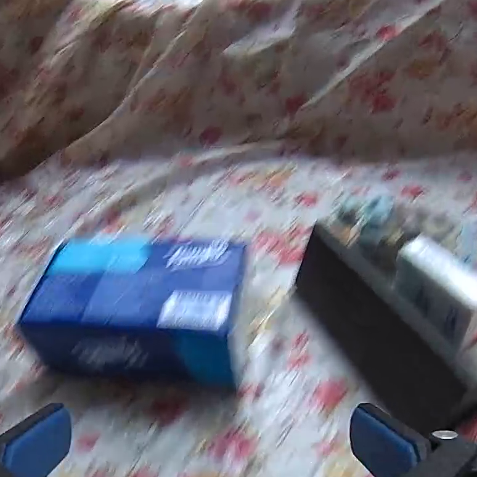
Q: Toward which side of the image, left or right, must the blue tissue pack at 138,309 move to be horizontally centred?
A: right
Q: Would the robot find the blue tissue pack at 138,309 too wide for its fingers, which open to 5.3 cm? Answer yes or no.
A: yes
